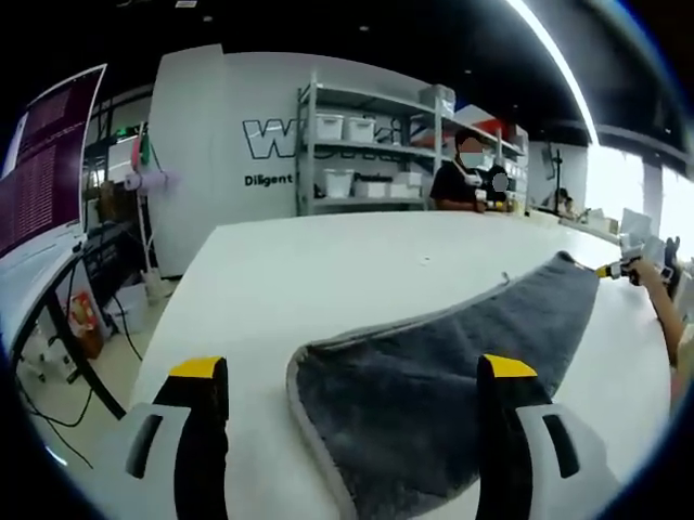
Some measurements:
Question: Determine whether point <421, 193> is located at a distance greater than 1 m from the camera. Reply YES or NO.
Answer: YES

Question: Give me the range from the camera to point <240, 180>. Measure in m. Tell me briefly.
Answer: Approximately 2.18 m.

Question: What's the depth to point <204, 325>, in m? Answer in a sentence.
Answer: Point <204, 325> sits about 0.23 m away.

Question: What's the depth of point <470, 185> in this frame, in m? Tell me briefly.
Answer: Close to 1.47 m.

Question: Of point <164, 287> and point <530, 281>, which lies nearer to the camera? Answer in a sentence.
Answer: Point <530, 281> is closest.

Question: Judge whether point <350, 179> lies more than 4 m away from the camera. Reply YES or NO.
Answer: NO

